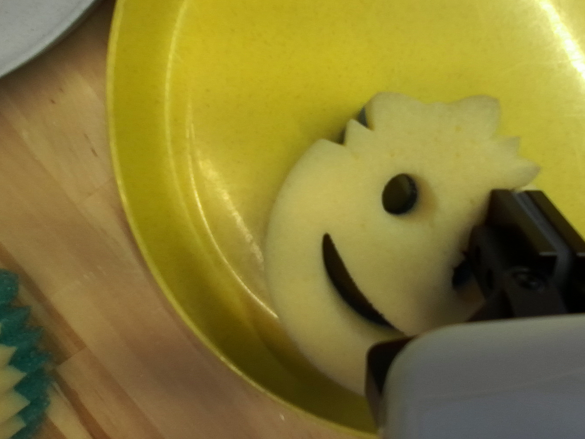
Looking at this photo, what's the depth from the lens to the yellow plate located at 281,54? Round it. 18cm
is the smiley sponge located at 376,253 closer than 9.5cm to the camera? no
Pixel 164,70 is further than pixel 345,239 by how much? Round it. 3cm
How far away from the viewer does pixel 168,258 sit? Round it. 18cm
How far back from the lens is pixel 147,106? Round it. 18cm
